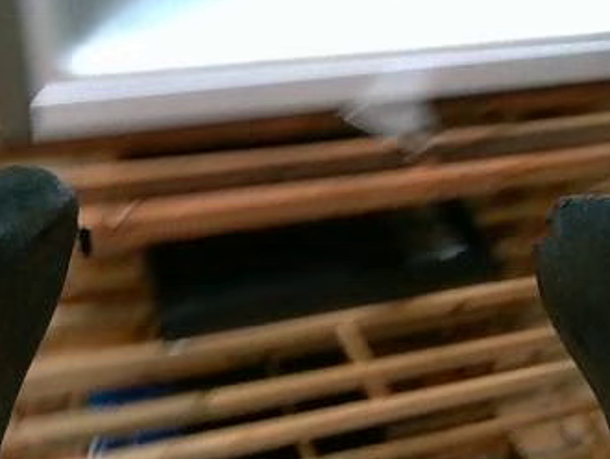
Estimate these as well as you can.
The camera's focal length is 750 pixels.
Operator: Estimate how far from the lens point 317,130 is. Report lengths in cm.
Robot: Looks like 40.3 centimeters.
Operator: Estimate how far from the lens point 167,174 is. Report lengths in cm.
Robot: Looks like 36.0 centimeters.
Operator: Estimate how far from the lens point 450,178 is. Report lengths in cm.
Robot: Looks like 40.9 centimeters.
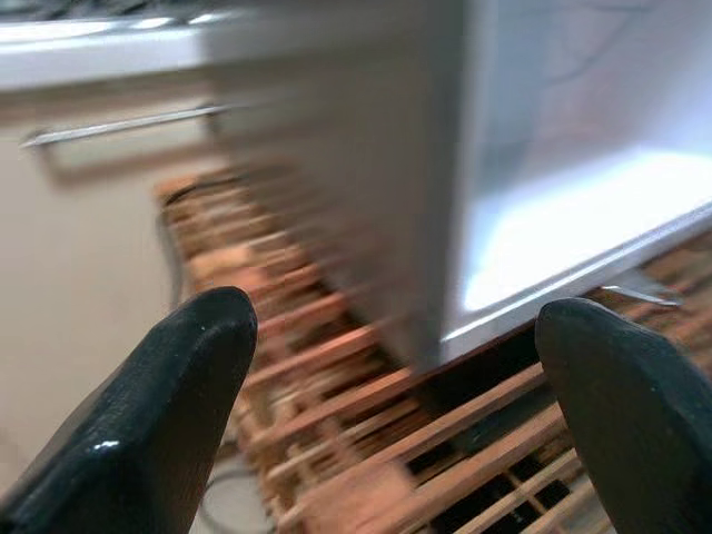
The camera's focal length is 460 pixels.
Operator: Estimate how far from the lens point 612,233 is. Report lengths in cm.
Robot: Looks like 35.1 centimeters.
Operator: Estimate how far from the lens point 8,170 is. Report lengths in cm.
Robot: Looks like 48.0 centimeters.
Operator: Estimate how far from the lens point 461,239 is. Report lengths in cm.
Robot: Looks like 21.9 centimeters.
